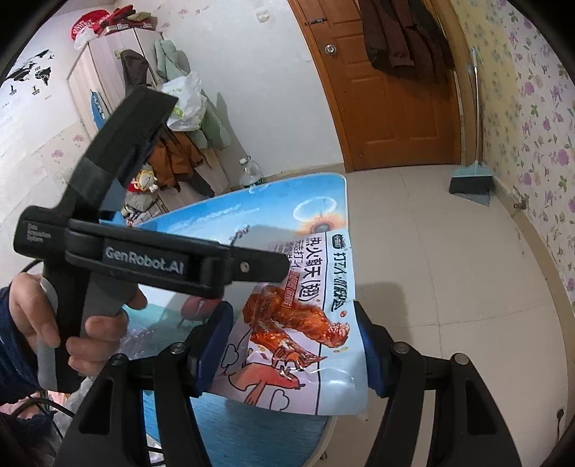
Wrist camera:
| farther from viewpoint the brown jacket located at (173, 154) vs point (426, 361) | the brown jacket located at (173, 154) |
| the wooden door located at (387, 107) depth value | 1100mm |
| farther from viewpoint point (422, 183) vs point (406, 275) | point (422, 183) |
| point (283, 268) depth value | 136mm |
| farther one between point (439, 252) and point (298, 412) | point (439, 252) |
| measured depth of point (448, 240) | 786mm |
